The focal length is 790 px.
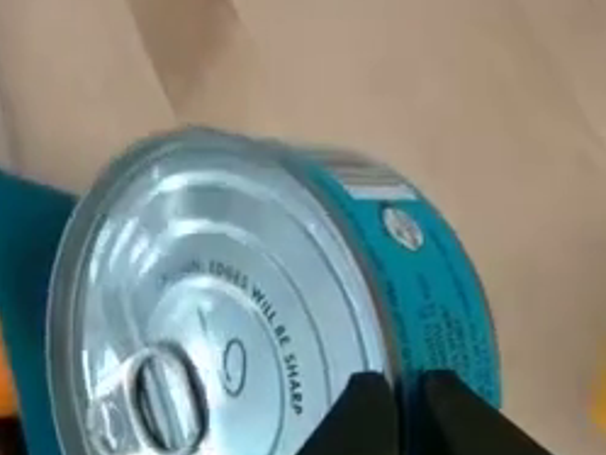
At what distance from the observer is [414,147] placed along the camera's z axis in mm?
272

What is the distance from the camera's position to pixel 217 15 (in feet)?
1.078

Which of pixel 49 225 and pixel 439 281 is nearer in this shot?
pixel 439 281

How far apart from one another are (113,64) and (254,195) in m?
0.263

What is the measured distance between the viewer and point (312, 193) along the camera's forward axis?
0.114 metres

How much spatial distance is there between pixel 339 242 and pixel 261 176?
1.7 cm

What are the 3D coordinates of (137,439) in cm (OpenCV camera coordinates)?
(-2.8, 3.6, 13.3)

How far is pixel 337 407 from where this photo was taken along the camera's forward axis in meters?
0.092

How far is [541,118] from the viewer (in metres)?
0.248

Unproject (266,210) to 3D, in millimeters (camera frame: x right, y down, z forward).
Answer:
(-5, -2, 118)

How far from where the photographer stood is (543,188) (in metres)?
0.245

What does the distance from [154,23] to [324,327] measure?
266 millimetres

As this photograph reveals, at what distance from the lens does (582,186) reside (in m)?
0.238

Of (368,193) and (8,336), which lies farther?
(8,336)

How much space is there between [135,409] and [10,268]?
19.1 centimetres

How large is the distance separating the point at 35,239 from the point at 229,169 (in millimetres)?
224

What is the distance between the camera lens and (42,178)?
1.251ft

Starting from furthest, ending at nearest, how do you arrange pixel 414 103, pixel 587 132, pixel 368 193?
pixel 414 103, pixel 587 132, pixel 368 193

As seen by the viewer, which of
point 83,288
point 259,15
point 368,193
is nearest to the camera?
point 368,193

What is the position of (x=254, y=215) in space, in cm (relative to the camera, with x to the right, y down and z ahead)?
(-0.7, -0.2, 12.0)

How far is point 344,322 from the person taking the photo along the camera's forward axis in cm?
11.0

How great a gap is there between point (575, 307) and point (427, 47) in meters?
0.102

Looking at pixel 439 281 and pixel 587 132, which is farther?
pixel 587 132
